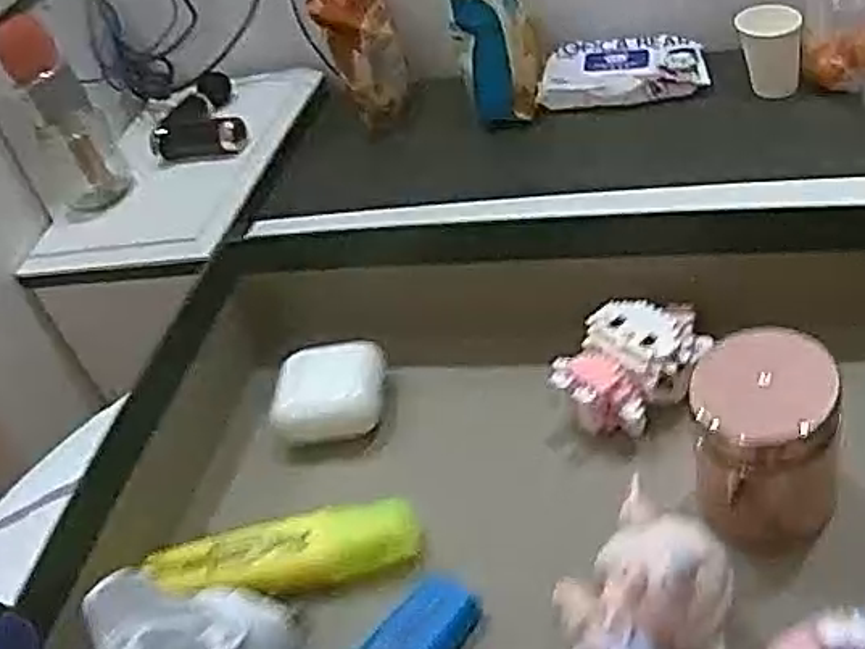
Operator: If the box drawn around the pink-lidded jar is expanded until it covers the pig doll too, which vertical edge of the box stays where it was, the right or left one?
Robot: right
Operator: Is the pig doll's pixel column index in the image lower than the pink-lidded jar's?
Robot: yes
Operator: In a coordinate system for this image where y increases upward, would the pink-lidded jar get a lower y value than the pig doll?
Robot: no
